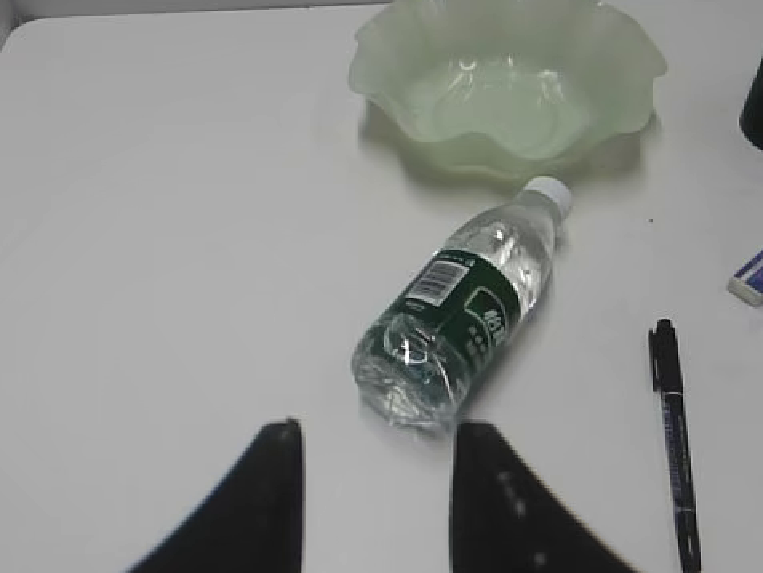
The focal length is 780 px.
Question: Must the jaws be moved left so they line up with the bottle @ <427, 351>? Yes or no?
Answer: no

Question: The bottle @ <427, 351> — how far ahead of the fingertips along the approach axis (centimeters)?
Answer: Roughly 23.3 cm ahead of the tips.

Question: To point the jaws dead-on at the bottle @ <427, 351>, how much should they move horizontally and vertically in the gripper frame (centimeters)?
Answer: Move the gripper 2.8 cm right and 9.5 cm down.

